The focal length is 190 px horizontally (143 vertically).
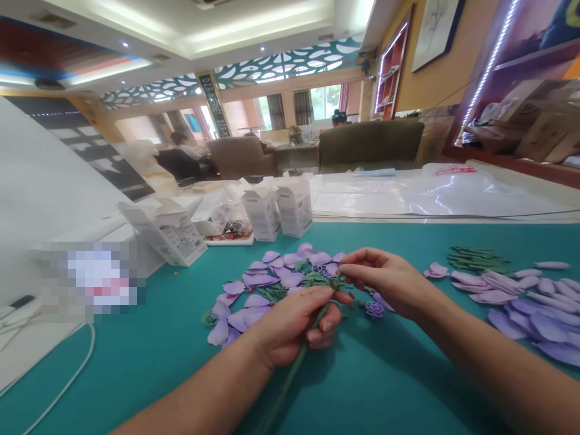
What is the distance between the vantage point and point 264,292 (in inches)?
14.39

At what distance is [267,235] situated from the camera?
20.43 inches

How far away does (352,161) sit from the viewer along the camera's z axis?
1.647 meters

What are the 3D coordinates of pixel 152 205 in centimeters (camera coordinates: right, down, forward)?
(-33.1, -3.9, 45.2)

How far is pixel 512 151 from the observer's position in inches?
30.55

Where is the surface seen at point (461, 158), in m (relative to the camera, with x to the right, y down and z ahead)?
(0.998, -0.459, 1.128)

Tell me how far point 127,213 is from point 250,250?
288 millimetres

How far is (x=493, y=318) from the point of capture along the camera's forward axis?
0.921 ft

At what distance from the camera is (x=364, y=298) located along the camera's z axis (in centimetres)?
33.1

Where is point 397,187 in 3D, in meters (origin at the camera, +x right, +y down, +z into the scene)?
(0.479, -0.178, 0.860)

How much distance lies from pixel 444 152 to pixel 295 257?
1.510m

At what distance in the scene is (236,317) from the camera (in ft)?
1.047

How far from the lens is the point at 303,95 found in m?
5.251

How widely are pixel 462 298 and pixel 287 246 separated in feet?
1.172

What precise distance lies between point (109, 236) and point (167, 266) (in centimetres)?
16.5

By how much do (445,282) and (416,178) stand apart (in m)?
0.745

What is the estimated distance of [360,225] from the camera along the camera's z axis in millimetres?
560
